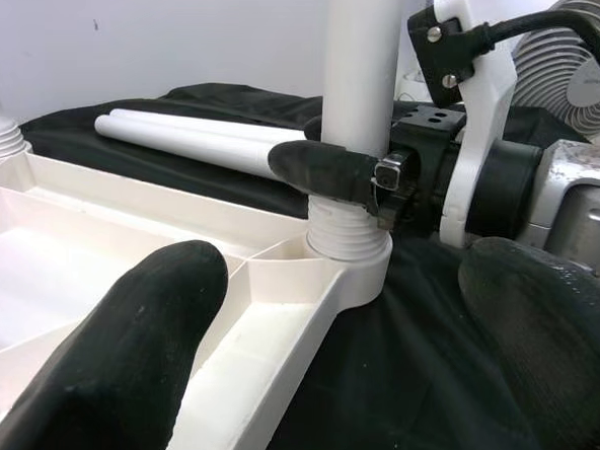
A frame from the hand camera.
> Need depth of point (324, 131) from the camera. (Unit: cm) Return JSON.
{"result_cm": 22.4}
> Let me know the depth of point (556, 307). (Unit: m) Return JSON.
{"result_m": 0.069}
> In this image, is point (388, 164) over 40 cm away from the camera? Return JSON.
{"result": false}
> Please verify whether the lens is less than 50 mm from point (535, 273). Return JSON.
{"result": false}
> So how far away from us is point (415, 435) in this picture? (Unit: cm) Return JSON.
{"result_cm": 20.4}
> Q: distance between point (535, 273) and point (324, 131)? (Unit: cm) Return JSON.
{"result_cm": 16.2}
